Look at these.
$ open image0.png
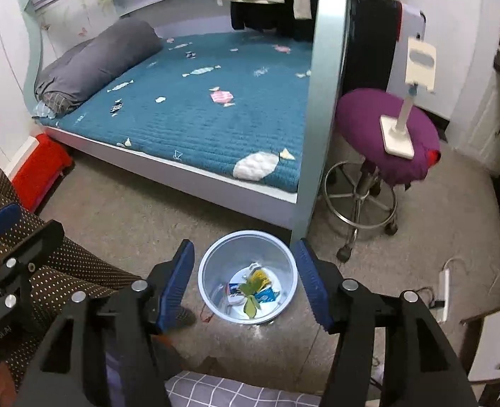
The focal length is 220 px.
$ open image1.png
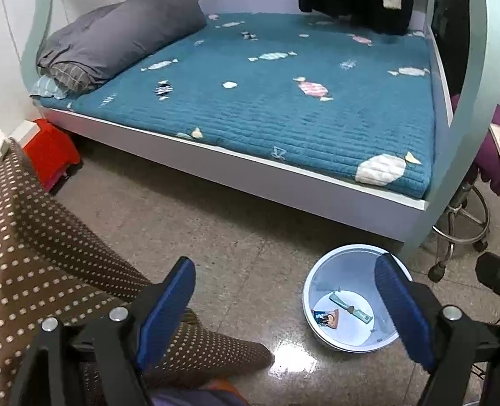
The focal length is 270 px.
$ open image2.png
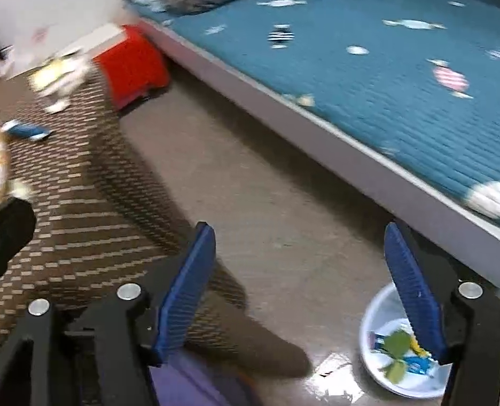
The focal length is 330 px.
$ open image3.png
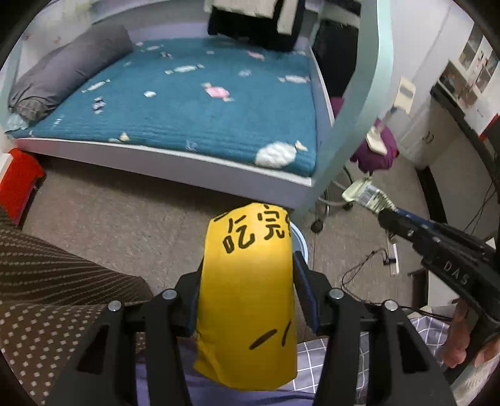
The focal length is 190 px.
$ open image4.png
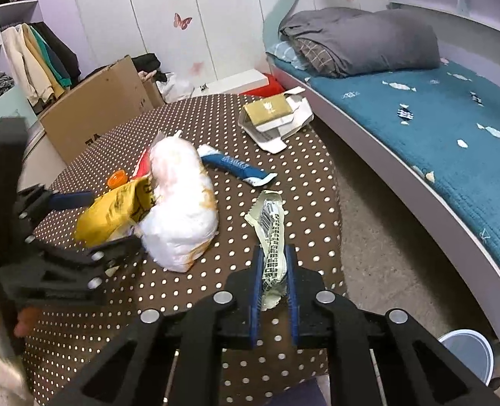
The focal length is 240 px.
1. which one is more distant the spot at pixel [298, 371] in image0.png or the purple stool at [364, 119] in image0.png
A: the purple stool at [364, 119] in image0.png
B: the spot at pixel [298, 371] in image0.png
B: the spot at pixel [298, 371] in image0.png
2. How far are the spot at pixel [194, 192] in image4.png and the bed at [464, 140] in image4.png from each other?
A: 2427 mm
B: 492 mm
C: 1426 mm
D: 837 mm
D: 837 mm
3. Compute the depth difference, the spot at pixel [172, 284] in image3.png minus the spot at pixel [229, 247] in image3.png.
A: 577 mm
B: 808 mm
A: 577 mm
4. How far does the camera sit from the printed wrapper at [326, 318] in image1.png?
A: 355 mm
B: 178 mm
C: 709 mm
C: 709 mm
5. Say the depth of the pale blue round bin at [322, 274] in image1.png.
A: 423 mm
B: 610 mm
B: 610 mm
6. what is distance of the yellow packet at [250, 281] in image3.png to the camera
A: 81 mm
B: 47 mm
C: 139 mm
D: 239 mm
A: 81 mm
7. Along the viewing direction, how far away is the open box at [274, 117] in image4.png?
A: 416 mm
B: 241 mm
B: 241 mm
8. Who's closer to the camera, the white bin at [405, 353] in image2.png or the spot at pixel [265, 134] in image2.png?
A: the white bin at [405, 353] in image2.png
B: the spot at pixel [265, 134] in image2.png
A: the white bin at [405, 353] in image2.png
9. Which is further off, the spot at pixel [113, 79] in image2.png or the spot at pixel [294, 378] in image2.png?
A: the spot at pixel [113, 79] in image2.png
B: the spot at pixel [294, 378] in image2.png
A: the spot at pixel [113, 79] in image2.png
